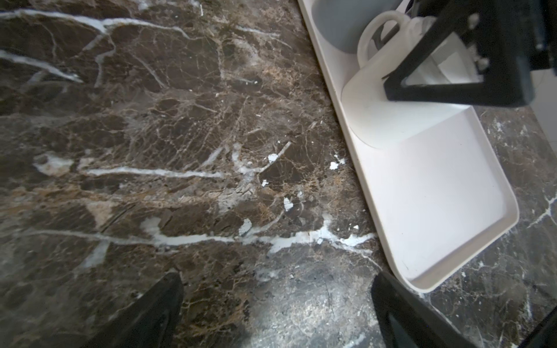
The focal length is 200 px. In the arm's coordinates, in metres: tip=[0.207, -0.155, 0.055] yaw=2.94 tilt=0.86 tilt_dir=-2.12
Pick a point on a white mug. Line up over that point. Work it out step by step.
White mug: at (383, 121)
Spot straight below the gripper: (248, 274)
Error right in the image ~ 0.115 m
Error up in the image ~ 0.121 m
Image right, in the arm's axes = (cos(yaw), sin(yaw)) = (cos(2.94), sin(2.94)) = (-0.980, 0.200)
Image up, in the arm's axes = (-sin(yaw), cos(yaw)) = (-0.200, -0.980)
Move = error right * image right + error up * image up = 0.115 * (-0.980, 0.200) + 0.121 * (-0.200, -0.980) = (-0.137, -0.096) m
New position = tip + move = (0.207, -0.155) + (-0.137, -0.096) = (0.070, -0.251) m
Length of the move = sqrt((-0.137)**2 + (-0.096)**2) = 0.167 m
Lined up before moving (within 0.02 m)? 0.167 >= 0.02, so no
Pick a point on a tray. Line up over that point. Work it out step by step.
Tray: at (441, 199)
Spot straight below the gripper: (248, 274)
Error right in the image ~ 0.236 m
Error up in the image ~ 0.065 m
Image right, in the arm's axes = (cos(yaw), sin(yaw)) = (cos(2.94), sin(2.94)) = (-0.980, 0.200)
Image up, in the arm's axes = (-sin(yaw), cos(yaw)) = (-0.200, -0.980)
Move = error right * image right + error up * image up = 0.236 * (-0.980, 0.200) + 0.065 * (-0.200, -0.980) = (-0.244, -0.017) m
New position = tip + move = (0.207, -0.155) + (-0.244, -0.017) = (-0.037, -0.172) m
Length of the move = sqrt((-0.244)**2 + (-0.017)**2) = 0.245 m
Lined up before moving (within 0.02 m)? 0.245 >= 0.02, so no
